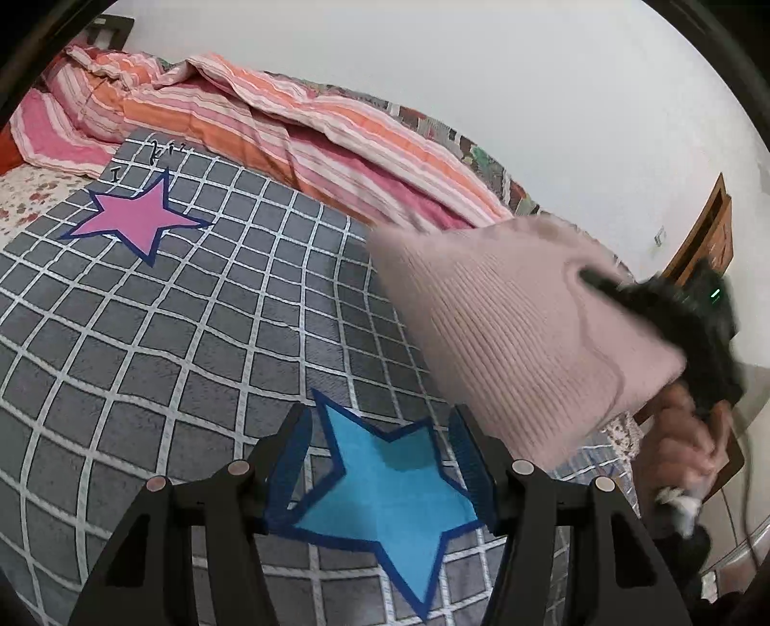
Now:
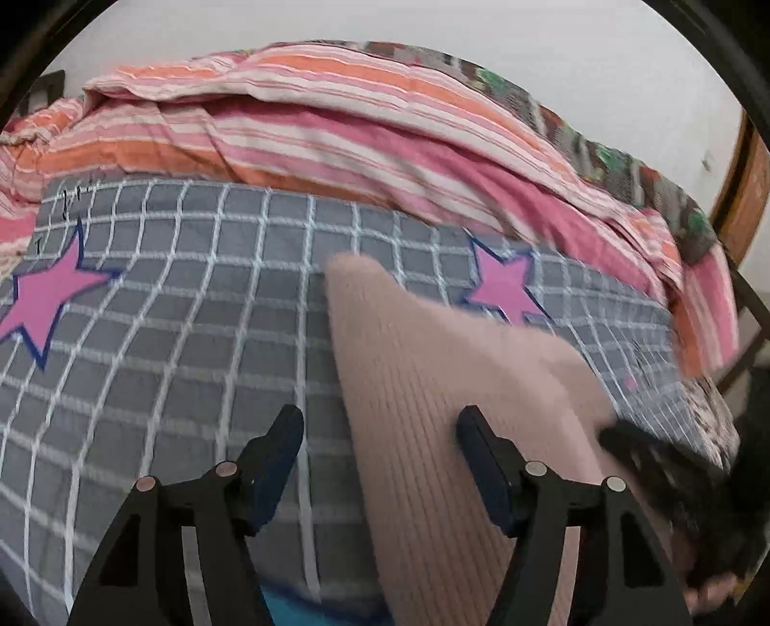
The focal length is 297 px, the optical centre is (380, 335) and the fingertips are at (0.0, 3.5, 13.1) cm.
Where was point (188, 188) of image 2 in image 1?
[269, 182]
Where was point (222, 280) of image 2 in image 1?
[285, 251]
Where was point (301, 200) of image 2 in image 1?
[342, 216]
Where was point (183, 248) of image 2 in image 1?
[258, 222]
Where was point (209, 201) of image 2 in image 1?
[283, 197]
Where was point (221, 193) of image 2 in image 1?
[292, 195]
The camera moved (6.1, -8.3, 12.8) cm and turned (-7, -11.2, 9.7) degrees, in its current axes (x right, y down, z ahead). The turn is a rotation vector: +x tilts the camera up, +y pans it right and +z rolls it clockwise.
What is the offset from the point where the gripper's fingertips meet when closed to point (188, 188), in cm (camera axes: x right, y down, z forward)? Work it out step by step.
In image 1: (269, 182)
Lens distortion: too large to triangulate
Depth by eye ≈ 20.8 cm
Right of the camera ≈ -17.9 cm
Down from the camera ≈ -13.7 cm
From the fingertips = (right, down, depth) - fingertips = (-17.9, -13.7, 20.8) - (0.0, 3.5, 13.1) = (-17.9, -17.2, 7.7) cm
Would closing now pinch that exact spot? no
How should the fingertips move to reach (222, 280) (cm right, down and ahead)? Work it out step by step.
In image 1: (285, 251)
Lens distortion: too large to triangulate
Depth by eye ≈ 21.5 cm
Right of the camera ≈ -13.0 cm
Down from the camera ≈ -4.5 cm
From the fingertips = (right, down, depth) - fingertips = (-13.0, -4.5, 21.5) - (0.0, 3.5, 13.1) = (-13.0, -8.0, 8.4) cm
Would closing now pinch that exact spot? no
